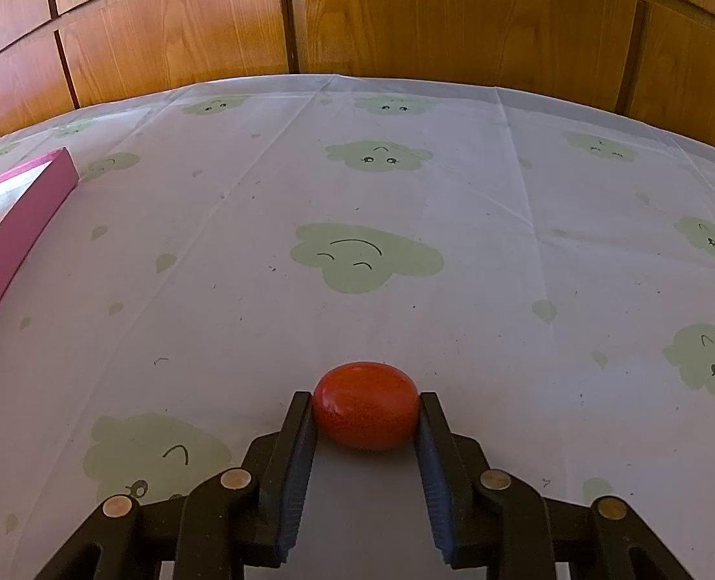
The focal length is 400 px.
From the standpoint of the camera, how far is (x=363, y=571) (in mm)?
88

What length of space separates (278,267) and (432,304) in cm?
6.9

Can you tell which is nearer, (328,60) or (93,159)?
(93,159)

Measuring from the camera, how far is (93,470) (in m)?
0.105

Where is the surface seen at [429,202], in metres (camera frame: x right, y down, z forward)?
(0.038, -0.047, 0.208)

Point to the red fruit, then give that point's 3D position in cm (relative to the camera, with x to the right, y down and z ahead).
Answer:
[365,403], at (0.2, 3.1, 10.6)

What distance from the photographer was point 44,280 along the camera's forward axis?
17.2 cm

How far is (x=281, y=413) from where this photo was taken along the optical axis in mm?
125

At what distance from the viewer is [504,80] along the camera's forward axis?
376 mm

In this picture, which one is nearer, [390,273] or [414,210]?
[390,273]

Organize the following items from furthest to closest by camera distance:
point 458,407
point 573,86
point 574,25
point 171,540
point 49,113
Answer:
1. point 49,113
2. point 573,86
3. point 574,25
4. point 458,407
5. point 171,540

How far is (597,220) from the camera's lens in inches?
7.85

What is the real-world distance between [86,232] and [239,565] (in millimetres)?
220

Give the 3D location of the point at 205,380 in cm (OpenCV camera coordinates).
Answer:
(-5.5, 3.2, 13.3)

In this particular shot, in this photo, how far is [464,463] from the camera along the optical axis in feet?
0.281

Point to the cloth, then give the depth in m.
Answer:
(500, 235), 0.189 m

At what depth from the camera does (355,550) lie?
0.093m

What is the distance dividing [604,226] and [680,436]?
0.429 ft

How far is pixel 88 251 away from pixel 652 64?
0.555m
